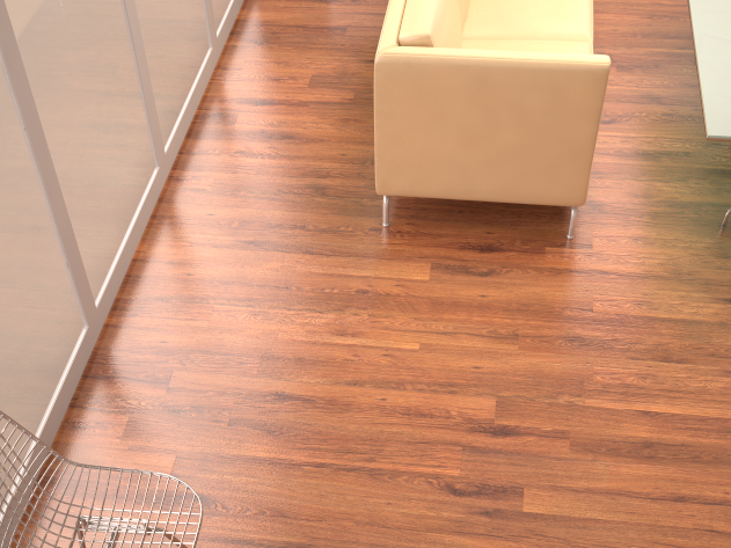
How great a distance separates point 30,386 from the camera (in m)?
3.40

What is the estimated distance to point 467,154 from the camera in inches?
165

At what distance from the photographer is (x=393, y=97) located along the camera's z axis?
4066mm

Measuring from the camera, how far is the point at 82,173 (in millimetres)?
3792

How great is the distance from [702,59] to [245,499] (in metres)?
2.57

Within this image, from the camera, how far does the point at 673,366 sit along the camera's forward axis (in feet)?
12.5

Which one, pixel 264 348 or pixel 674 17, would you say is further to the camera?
pixel 674 17

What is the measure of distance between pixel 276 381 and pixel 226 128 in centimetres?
172

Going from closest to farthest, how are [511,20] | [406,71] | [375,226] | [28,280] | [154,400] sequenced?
[28,280] → [154,400] → [406,71] → [375,226] → [511,20]

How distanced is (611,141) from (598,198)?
441 mm

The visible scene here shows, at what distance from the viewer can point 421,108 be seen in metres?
4.08

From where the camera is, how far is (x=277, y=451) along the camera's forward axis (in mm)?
3548

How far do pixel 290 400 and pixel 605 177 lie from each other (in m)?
1.88

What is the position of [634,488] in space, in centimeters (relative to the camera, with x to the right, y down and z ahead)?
(91, 72, 339)

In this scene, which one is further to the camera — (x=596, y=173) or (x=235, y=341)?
(x=596, y=173)

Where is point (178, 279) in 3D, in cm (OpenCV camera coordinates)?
(-77, 3, 425)

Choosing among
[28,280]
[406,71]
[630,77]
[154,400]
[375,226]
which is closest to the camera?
[28,280]

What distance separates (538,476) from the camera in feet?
11.3

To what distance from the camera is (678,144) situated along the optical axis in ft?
16.0

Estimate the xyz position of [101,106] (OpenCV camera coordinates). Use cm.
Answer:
(-99, -62, 395)

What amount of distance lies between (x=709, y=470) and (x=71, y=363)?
230cm

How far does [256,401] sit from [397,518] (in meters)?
0.74

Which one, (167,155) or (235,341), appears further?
(167,155)
